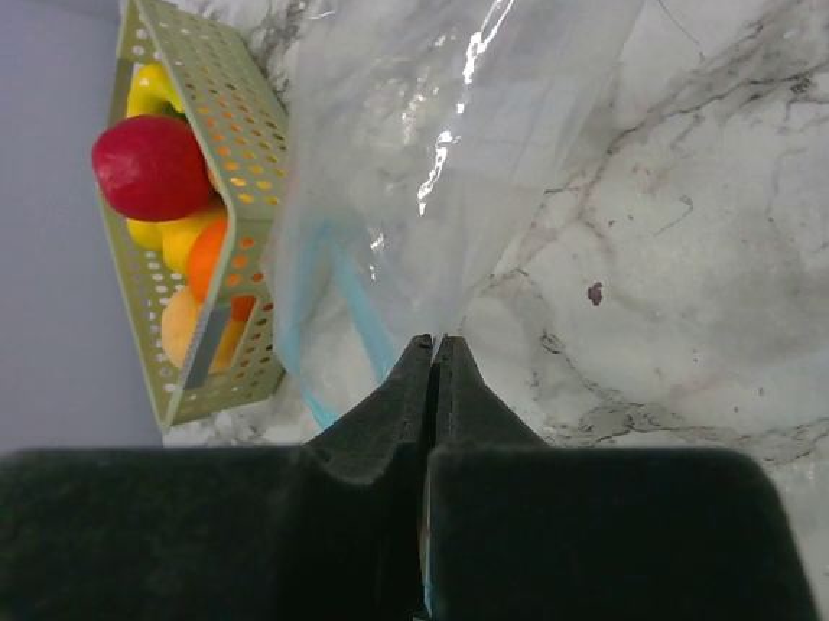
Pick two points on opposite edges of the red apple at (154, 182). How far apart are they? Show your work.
True span ~ 7.1 cm
Edges: (133, 117), (167, 220)
Apparent span = sqrt((167 - 133)**2 + (220 - 117)**2) = 108 px
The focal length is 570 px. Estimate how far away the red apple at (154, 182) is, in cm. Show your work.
Depth = focal length * true span / apparent span = 570 * 7.1 / 108 = 37.5 cm
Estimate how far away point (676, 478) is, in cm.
3.2
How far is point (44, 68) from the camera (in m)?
0.755
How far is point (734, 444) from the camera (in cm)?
20.0
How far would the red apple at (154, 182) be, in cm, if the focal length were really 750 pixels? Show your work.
Depth = focal length * true span / apparent span = 750 * 7.1 / 108 = 49.3 cm
